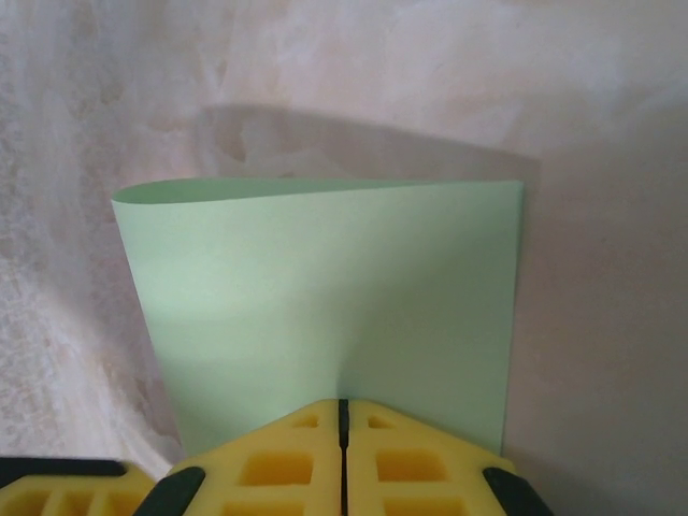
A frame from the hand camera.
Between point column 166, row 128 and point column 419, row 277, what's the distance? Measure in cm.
9.6 cm
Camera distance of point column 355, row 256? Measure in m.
0.078 m
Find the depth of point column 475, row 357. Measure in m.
0.072 m
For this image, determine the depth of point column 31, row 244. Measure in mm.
246 mm
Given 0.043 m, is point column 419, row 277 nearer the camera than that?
No
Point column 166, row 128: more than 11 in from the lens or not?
No
